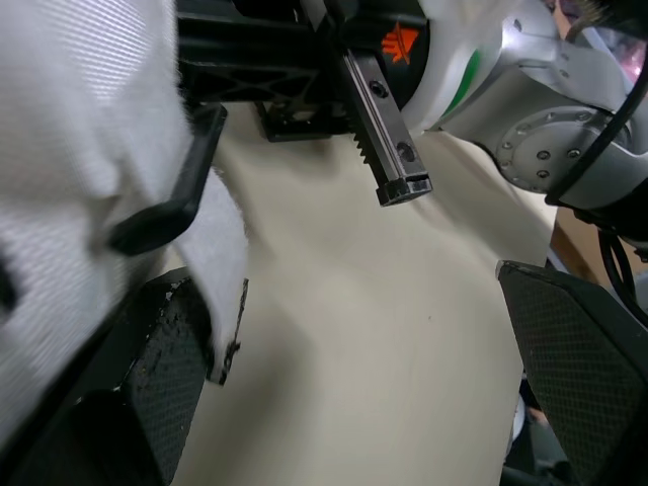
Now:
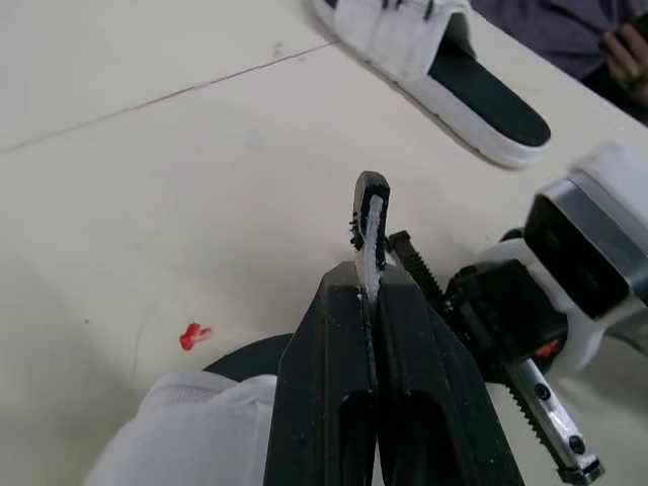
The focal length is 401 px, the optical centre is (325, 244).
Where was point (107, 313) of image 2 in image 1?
out of view
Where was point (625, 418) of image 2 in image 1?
[473, 238]
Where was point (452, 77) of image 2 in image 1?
out of view
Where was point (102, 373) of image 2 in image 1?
out of view
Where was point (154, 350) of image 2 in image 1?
out of view
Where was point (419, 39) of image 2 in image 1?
out of view
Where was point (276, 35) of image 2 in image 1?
out of view
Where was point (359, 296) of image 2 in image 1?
on the gripper
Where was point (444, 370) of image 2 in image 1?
on the gripper
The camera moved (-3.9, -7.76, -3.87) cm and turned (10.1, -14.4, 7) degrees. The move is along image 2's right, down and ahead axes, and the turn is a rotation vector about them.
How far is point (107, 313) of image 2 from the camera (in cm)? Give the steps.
Match in image 1: out of view, so can't triangulate
Depth by eye ≈ 17.2 cm
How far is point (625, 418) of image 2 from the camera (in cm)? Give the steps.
Match in image 1: (473, 238)
Lens distortion: small
With the camera's turn undone = (473, 238) rotated by (-10.1, 14.4, -7) degrees = (607, 286)
Parallax in y = 286 - 418 = -132 px
Pixels from centre = 286 - 244 = 42 px
Depth = (focal length · move down - pixels from centre · move ahead) / parallax = (401 · (-7.76) - 42 · (-3.87)) / (-132) = (-3111.76 - (-162.54)) / (-132) = -2949.22 / (-132) = 22.3 cm
